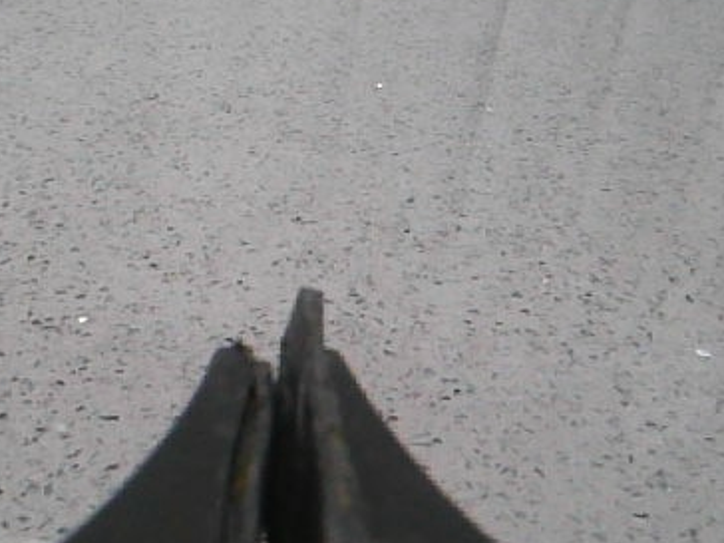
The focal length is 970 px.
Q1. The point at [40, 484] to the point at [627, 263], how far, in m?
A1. 0.184 m.

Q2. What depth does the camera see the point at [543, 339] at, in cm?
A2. 26.1 cm.

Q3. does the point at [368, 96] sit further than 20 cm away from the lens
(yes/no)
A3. Yes.

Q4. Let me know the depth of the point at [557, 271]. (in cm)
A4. 29.1 cm.

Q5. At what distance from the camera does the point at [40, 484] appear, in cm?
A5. 19.4 cm.

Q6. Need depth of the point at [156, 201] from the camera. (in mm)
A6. 293 mm.

